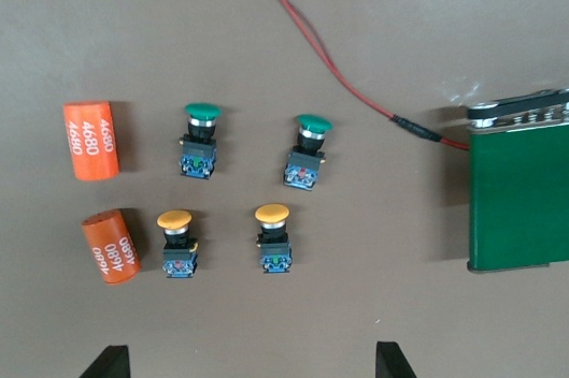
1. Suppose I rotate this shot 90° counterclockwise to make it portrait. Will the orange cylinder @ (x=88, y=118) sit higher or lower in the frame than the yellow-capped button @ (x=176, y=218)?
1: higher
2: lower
2: lower
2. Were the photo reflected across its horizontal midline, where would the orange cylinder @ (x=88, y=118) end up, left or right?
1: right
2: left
2: left
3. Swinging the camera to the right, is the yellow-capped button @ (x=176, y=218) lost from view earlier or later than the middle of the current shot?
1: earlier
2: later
1: earlier
